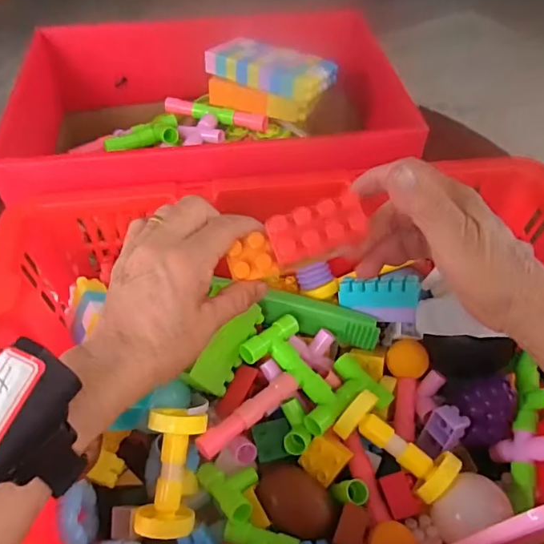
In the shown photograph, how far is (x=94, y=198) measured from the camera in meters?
0.454

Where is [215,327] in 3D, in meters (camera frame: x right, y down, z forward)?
(-0.034, 0.034, 0.295)

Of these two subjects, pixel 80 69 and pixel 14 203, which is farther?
pixel 80 69

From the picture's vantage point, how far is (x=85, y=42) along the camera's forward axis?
61.9 cm

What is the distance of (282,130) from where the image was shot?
603 mm

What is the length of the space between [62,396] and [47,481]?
53 mm

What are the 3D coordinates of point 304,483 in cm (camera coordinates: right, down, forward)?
(2.6, 16.9, 38.6)

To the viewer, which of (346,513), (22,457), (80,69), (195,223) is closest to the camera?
(22,457)

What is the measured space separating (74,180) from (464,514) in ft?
1.393

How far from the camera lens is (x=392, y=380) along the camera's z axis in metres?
0.446

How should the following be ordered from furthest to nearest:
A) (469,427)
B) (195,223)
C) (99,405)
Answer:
(469,427) → (195,223) → (99,405)

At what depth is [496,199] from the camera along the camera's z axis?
1.626ft

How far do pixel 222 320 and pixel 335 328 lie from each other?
0.184 m

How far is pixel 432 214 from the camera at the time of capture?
0.283 m

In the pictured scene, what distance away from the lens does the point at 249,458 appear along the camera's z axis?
401 millimetres

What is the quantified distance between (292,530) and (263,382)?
119mm

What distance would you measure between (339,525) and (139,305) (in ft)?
0.723

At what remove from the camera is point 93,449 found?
0.369 m

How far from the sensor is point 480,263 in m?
0.280

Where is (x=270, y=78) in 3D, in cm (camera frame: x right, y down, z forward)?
(-0.3, -20.5, 56.9)

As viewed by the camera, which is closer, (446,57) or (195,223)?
(195,223)

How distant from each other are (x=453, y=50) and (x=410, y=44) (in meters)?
0.178

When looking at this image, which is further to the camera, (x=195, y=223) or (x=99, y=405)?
(x=195, y=223)
